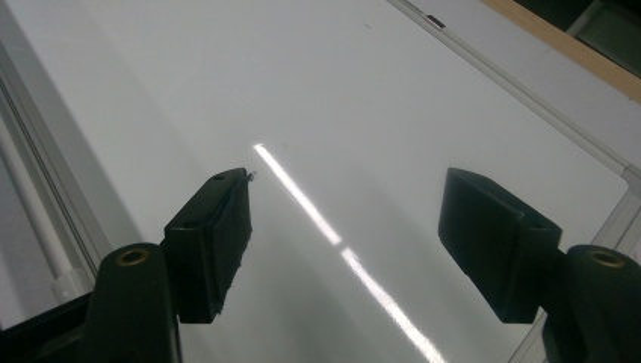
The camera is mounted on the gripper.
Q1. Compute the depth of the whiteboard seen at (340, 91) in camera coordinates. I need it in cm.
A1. 21.6 cm

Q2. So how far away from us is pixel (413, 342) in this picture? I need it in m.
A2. 0.141 m

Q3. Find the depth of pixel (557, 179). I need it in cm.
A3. 20.9 cm

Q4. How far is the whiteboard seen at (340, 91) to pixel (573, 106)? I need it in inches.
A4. 7.8 in

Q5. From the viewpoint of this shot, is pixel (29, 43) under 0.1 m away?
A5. No

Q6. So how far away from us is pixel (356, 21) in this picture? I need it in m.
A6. 0.263 m

